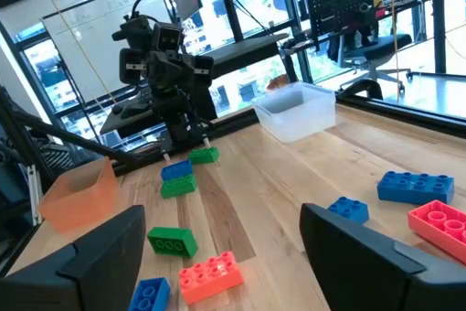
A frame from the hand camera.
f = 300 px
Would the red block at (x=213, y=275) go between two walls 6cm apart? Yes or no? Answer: Yes
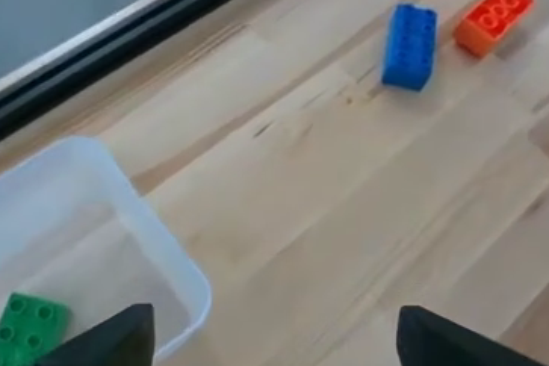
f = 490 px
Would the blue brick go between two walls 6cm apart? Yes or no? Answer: Yes
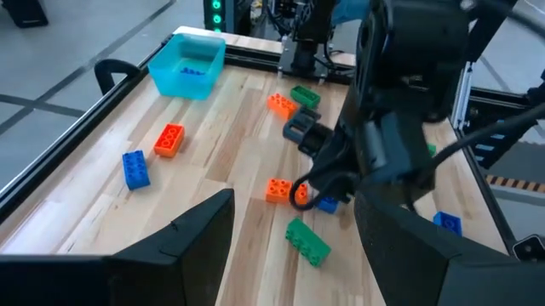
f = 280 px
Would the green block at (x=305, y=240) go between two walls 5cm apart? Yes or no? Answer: Yes
